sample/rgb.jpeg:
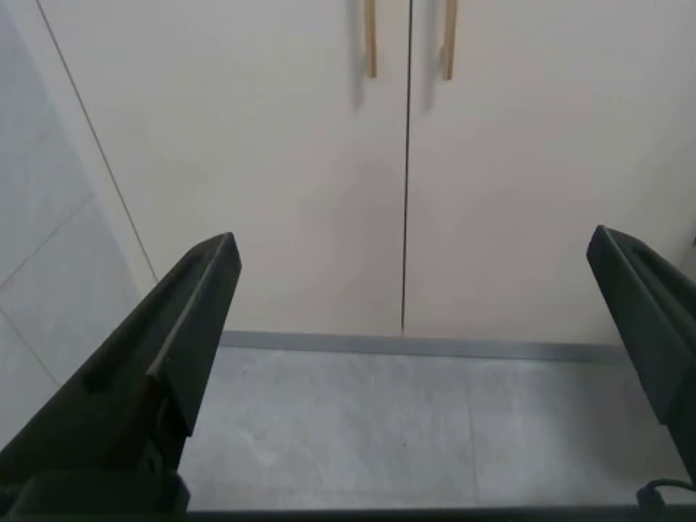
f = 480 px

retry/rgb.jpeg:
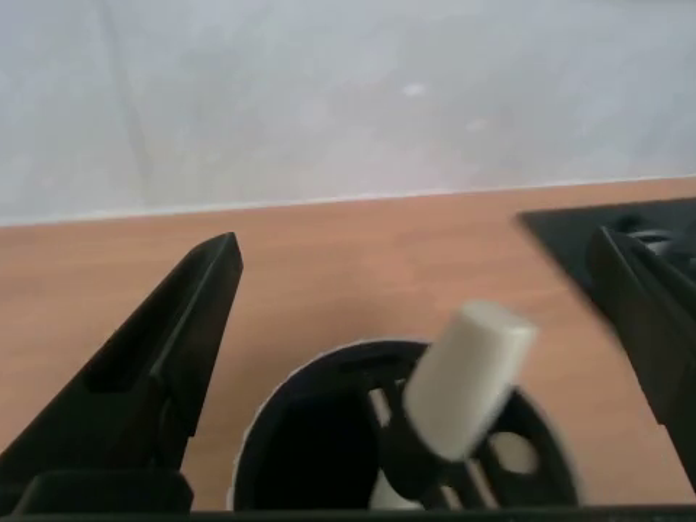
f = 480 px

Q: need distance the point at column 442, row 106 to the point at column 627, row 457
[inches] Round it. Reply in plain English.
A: The straight-line distance between the point at column 442, row 106 and the point at column 627, row 457 is 20 in.
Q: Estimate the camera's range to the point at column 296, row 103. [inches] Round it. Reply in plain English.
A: The photo places the point at column 296, row 103 at a depth of 25 in.
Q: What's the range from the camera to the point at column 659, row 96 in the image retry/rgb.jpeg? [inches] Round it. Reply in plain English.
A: Judging by eye, the point at column 659, row 96 in the image retry/rgb.jpeg is 30 in from the camera.
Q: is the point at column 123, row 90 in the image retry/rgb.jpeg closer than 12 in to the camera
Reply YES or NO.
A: NO
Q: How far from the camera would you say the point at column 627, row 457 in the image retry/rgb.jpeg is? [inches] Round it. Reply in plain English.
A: The distance between the lens and the point at column 627, row 457 in the image retry/rgb.jpeg is 17 in.
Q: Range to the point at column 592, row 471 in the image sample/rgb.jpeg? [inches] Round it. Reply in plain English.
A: From where the picture was taken, the point at column 592, row 471 in the image sample/rgb.jpeg is about 30 in away.
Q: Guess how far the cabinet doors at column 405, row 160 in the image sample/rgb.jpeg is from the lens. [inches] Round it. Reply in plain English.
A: The range from the camera to the cabinet doors at column 405, row 160 in the image sample/rgb.jpeg is 25 in.
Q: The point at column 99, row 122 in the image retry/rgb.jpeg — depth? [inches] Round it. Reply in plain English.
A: The z-distance from the camera to the point at column 99, row 122 in the image retry/rgb.jpeg is 24 in.
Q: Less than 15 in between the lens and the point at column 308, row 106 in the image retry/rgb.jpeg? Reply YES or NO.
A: NO
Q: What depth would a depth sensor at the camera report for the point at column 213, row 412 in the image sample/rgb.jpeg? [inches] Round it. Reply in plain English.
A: The point at column 213, row 412 in the image sample/rgb.jpeg is at a depth of 36 in.
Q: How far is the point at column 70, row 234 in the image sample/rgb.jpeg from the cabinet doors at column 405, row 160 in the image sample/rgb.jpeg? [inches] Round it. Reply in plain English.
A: The point at column 70, row 234 in the image sample/rgb.jpeg and the cabinet doors at column 405, row 160 in the image sample/rgb.jpeg are 18 in apart.
